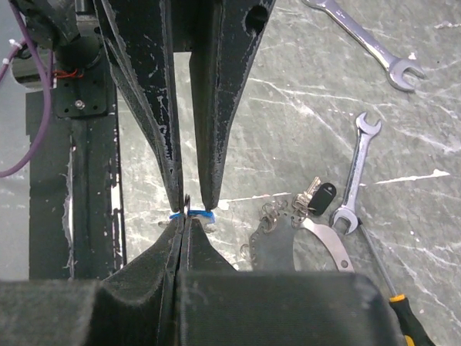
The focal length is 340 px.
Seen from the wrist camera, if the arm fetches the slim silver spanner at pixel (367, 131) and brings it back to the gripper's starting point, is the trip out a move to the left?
no
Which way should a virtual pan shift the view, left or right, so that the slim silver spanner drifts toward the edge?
left
